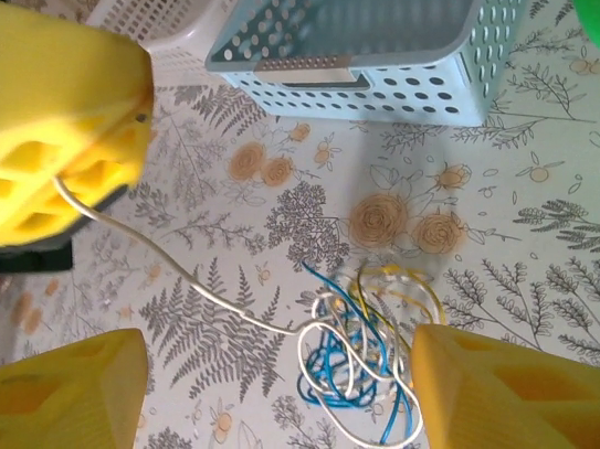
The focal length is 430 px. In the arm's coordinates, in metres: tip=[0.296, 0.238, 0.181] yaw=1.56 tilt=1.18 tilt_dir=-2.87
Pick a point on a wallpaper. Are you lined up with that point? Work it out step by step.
Wallpaper: at (505, 206)
Going straight down, the gripper lands at: (470, 433)
Error right in the picture ≈ 0.051 m
Error up in the picture ≈ 0.109 m
Picture right, in the arm's axes = (cos(yaw), sin(yaw)) = (cos(1.56), sin(1.56)) = (0.011, 1.000)
Picture up, in the arm's axes = (-sin(yaw), cos(yaw)) = (-1.000, 0.011)
Move = error right * picture right + error up * picture up = 0.051 * (0.011, 1.000) + 0.109 * (-1.000, 0.011) = (-0.108, 0.052) m
New position = tip + move = (0.296, 0.238) + (-0.108, 0.052) = (0.188, 0.290) m
Length of the move = sqrt((-0.108)^2 + 0.052^2) = 0.120 m
Lined up (within 0.02 m)? 0.120 >= 0.02, so no
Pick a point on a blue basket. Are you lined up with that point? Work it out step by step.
Blue basket: at (365, 19)
Going straight down, the gripper lands at: (470, 433)
Error right in the picture ≈ 0.003 m
Error up in the picture ≈ 0.326 m
Picture right, in the arm's axes = (cos(yaw), sin(yaw)) = (cos(1.56), sin(1.56)) = (0.011, 1.000)
Picture up, in the arm's axes = (-sin(yaw), cos(yaw)) = (-1.000, 0.011)
Move = error right * picture right + error up * picture up = 0.003 * (0.011, 1.000) + 0.326 * (-1.000, 0.011) = (-0.326, 0.007) m
New position = tip + move = (0.296, 0.238) + (-0.326, 0.007) = (-0.030, 0.245) m
Length of the move = sqrt((-0.326)^2 + 0.007^2) = 0.326 m
Lined up (within 0.02 m)? 0.326 >= 0.02, so no
